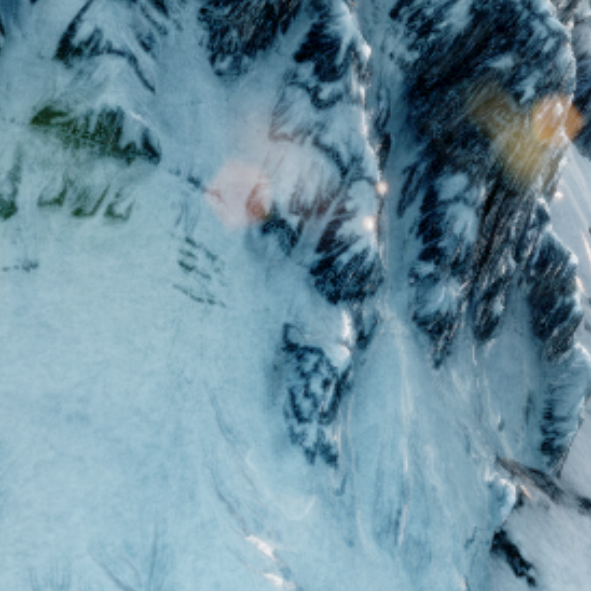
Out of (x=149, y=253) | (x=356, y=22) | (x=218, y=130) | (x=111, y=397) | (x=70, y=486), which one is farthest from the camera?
(x=356, y=22)

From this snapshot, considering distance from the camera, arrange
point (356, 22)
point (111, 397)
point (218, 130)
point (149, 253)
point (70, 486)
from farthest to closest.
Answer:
point (356, 22) → point (218, 130) → point (149, 253) → point (111, 397) → point (70, 486)

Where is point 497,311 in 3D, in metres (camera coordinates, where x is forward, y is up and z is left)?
(6.06, -0.13, -1.81)

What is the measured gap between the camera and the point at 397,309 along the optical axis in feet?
16.0

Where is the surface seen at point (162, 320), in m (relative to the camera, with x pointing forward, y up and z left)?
(3.45, -0.08, 0.58)

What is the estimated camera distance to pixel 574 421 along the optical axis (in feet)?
21.6

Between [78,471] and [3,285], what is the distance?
0.79m

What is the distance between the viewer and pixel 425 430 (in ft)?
15.9

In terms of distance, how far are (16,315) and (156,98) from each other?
129cm

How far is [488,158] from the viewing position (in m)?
5.17

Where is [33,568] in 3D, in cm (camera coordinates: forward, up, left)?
(270, -84, 81)

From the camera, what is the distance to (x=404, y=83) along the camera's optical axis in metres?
5.13

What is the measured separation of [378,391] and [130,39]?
2.56 meters

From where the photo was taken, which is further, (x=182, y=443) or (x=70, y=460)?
(x=182, y=443)

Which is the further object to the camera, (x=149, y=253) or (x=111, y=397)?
(x=149, y=253)

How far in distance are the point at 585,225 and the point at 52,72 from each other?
39.0ft

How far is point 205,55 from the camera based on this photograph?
394 centimetres

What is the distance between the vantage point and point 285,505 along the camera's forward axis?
143 inches

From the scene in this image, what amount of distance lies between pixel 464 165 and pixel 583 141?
13.0 meters

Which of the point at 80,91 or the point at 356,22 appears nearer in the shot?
the point at 80,91

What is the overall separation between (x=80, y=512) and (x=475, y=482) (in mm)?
3265

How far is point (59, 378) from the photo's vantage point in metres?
3.06

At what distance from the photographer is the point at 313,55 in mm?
4314
